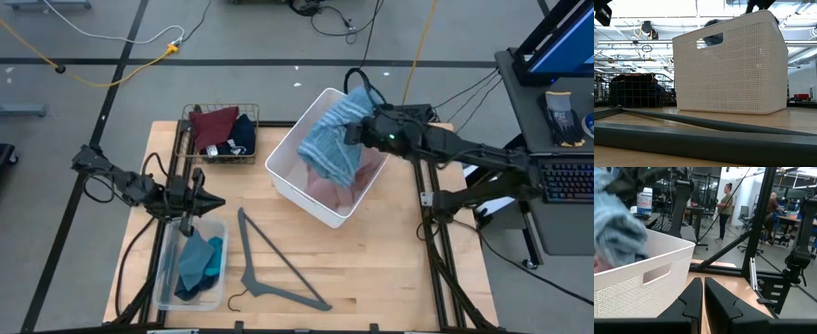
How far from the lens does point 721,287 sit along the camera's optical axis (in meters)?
0.090

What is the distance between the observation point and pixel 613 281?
0.229 m

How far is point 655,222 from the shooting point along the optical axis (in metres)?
1.254

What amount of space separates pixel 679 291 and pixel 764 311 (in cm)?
32.7

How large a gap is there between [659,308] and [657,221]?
105.9 cm

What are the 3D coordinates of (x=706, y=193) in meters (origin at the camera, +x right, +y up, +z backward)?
(0.006, 1.801, -5.286)

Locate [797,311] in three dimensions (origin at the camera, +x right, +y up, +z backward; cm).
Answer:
(125.9, -84.7, -240.6)

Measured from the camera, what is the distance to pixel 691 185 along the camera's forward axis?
0.741m

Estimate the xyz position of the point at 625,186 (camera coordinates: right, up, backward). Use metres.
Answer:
(-0.193, 0.156, -0.385)

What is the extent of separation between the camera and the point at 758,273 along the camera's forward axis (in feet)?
2.919

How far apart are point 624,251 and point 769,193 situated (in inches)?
26.04

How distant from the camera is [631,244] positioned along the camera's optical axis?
333mm

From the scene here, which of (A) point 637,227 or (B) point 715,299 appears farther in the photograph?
(A) point 637,227

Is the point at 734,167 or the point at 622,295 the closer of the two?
the point at 622,295

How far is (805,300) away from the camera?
2.758 m

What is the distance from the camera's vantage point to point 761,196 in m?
0.762

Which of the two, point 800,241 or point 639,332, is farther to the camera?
point 800,241

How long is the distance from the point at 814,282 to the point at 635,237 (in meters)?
4.068

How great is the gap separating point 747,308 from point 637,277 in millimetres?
247

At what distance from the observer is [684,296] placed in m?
0.076

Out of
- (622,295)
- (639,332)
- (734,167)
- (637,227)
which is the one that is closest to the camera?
(639,332)

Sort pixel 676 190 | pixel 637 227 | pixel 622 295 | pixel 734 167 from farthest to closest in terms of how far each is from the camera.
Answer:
pixel 734 167 > pixel 676 190 > pixel 637 227 > pixel 622 295

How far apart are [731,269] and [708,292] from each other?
799 mm
